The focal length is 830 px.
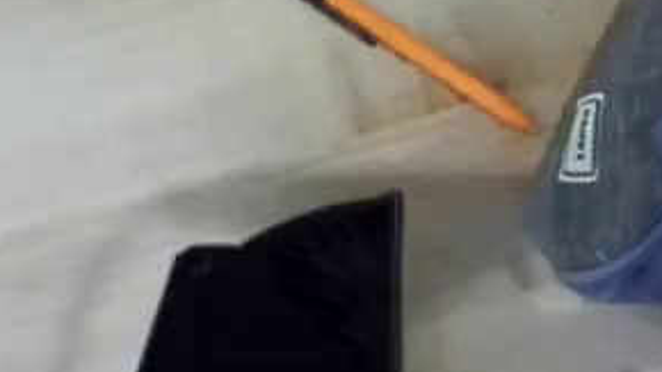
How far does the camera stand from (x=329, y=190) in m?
0.377

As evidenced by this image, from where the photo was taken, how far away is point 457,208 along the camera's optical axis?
377mm

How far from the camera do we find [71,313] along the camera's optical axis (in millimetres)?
375

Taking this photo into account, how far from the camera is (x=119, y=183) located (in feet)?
1.245

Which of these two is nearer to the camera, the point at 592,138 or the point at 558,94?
the point at 592,138

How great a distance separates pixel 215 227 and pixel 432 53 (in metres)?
0.125

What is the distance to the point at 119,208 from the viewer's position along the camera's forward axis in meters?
0.378

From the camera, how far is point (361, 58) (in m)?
0.383

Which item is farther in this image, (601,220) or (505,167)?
(505,167)

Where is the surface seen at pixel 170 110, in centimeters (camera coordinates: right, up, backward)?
(-7.2, 3.4, -38.2)

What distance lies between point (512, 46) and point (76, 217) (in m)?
0.212

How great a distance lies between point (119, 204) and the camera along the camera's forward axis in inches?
14.90

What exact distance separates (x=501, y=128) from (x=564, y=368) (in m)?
0.112

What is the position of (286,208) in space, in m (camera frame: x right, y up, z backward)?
(-0.020, -0.010, -0.377)

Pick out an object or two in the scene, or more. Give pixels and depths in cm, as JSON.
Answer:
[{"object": "small white label", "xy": [583, 138], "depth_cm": 33.6}]

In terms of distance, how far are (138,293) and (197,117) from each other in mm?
82

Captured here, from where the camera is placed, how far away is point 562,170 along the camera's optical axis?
0.346 metres
